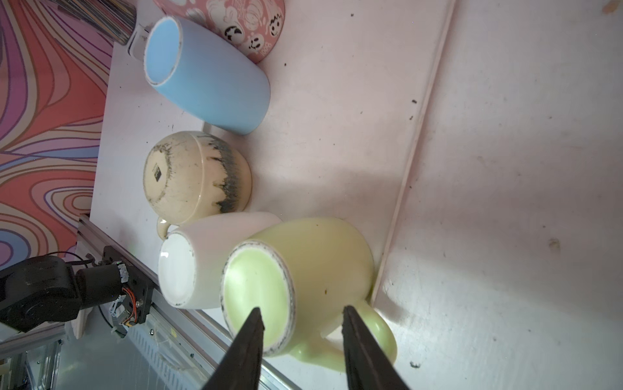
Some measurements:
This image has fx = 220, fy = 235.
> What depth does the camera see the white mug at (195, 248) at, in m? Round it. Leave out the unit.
0.16
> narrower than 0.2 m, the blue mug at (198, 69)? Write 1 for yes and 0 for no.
1
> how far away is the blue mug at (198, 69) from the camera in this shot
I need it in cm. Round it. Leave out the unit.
19
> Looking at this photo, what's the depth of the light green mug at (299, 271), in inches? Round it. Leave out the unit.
5
